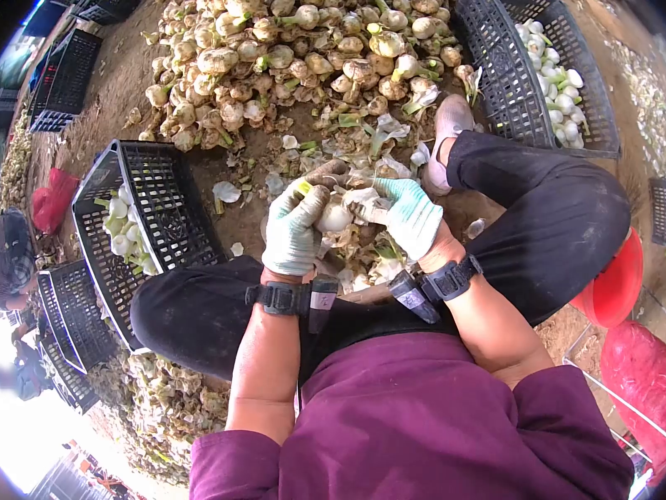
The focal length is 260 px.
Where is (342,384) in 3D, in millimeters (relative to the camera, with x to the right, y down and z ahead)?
(9, 140, 242)

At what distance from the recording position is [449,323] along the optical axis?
274mm

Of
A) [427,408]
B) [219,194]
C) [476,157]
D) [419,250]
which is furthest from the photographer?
[219,194]

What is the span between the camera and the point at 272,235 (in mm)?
275

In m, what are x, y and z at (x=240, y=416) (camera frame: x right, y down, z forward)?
(-0.102, 0.180, 0.223)

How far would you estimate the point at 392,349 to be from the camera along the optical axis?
26.3 cm

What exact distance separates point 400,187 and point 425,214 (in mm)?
42

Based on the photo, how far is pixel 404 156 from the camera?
0.536 m

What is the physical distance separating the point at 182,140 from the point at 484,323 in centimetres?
67.1

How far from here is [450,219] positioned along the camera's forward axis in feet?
1.862

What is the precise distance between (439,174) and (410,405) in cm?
43.4

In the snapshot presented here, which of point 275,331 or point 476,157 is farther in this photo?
point 476,157

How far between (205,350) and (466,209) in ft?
1.979

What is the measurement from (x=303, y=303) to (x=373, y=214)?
13.2 centimetres

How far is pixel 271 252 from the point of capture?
27.5 cm

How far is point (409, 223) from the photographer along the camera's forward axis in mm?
245

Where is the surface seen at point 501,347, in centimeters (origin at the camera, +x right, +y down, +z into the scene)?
(18.0, 10.3, 21.6)

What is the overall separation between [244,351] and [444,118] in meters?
0.559

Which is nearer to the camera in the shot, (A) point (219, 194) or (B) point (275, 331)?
(B) point (275, 331)

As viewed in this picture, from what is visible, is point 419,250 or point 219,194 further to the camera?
point 219,194

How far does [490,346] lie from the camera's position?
0.731ft

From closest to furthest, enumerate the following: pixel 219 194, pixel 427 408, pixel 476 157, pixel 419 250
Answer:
1. pixel 427 408
2. pixel 419 250
3. pixel 476 157
4. pixel 219 194

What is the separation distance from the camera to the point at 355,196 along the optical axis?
0.854ft
